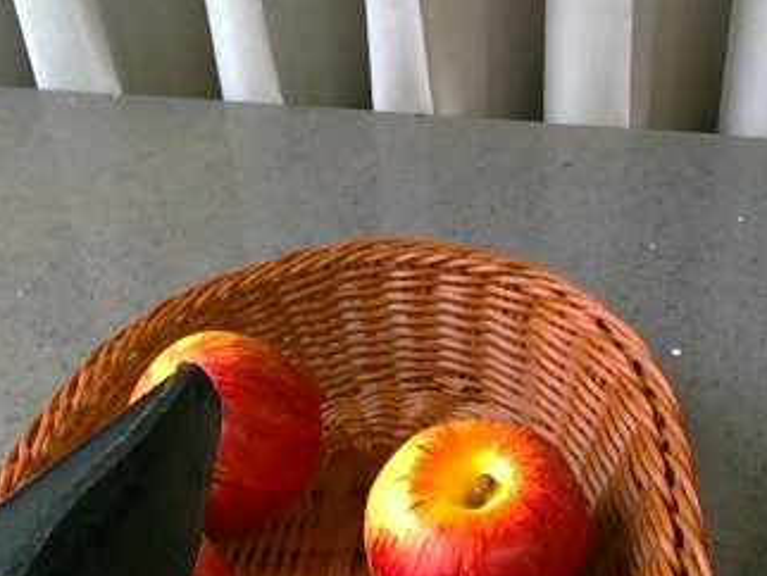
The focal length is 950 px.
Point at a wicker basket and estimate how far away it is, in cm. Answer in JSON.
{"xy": [418, 334], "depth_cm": 43.6}
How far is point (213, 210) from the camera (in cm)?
60.4
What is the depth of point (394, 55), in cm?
68.6
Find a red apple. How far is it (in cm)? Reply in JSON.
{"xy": [475, 524], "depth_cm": 28.8}
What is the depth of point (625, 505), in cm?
33.4
